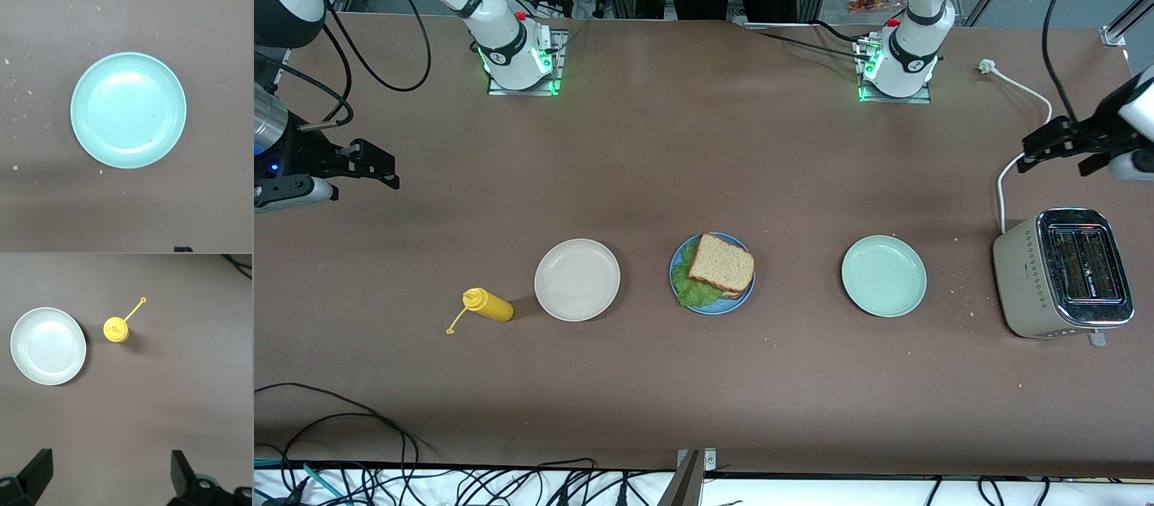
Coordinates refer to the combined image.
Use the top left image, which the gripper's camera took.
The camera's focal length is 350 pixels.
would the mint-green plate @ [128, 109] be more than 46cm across no
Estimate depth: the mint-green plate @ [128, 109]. ~61.5cm
